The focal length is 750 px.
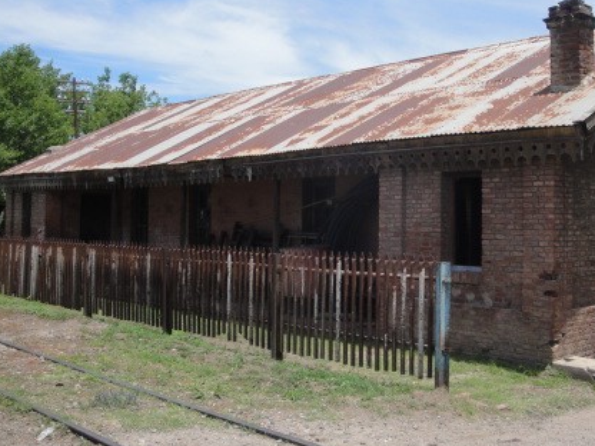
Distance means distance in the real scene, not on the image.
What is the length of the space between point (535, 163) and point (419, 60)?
820cm

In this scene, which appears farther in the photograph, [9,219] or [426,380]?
[9,219]

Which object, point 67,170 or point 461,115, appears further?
point 67,170

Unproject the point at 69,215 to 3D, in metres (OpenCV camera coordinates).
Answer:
(-6.23, -0.22, 21.25)

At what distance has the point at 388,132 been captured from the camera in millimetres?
11315

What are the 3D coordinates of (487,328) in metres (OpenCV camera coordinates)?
(2.55, 1.42, 10.00)

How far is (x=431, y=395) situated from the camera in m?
8.07

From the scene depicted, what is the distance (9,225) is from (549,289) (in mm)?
17906

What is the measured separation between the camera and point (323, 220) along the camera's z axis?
15.0 meters

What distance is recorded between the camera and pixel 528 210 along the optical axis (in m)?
9.49

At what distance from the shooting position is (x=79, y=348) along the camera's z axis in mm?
11117

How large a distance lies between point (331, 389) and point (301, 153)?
4788mm

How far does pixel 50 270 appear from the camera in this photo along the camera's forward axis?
15780mm

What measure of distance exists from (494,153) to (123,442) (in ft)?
18.7

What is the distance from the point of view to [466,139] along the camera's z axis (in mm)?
9737

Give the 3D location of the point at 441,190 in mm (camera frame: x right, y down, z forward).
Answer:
(2044, -458, 10580)

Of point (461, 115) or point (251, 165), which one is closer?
point (461, 115)

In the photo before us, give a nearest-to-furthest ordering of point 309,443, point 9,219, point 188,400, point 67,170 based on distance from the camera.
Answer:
point 309,443 < point 188,400 < point 67,170 < point 9,219

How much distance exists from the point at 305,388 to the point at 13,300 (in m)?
9.79

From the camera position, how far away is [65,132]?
95.0 feet

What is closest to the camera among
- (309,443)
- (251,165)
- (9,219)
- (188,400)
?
(309,443)

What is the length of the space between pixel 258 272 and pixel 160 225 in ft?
27.9

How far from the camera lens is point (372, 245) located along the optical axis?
14.0 metres
